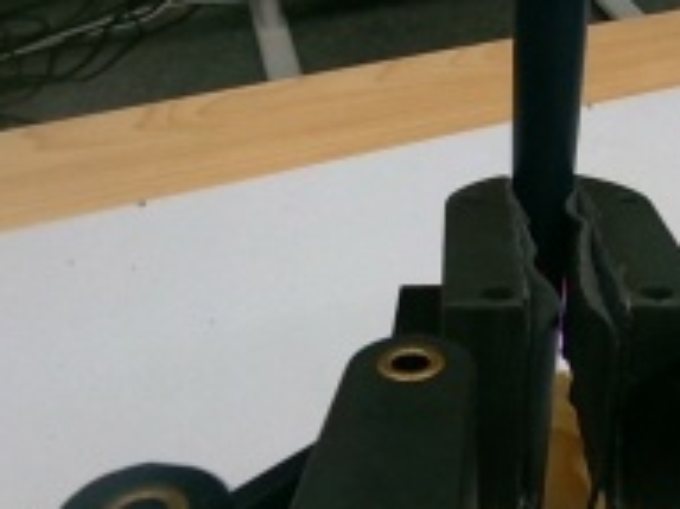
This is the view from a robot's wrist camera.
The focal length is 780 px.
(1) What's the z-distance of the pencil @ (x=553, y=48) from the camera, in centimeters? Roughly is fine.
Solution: 8 centimeters
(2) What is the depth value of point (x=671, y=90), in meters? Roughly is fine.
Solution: 0.36 meters
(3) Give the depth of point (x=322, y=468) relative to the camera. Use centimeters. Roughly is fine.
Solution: 6 centimeters
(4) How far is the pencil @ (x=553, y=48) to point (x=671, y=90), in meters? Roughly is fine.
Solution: 0.32 meters
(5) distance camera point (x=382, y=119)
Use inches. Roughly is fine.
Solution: 15 inches
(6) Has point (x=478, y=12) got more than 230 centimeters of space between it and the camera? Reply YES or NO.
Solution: NO
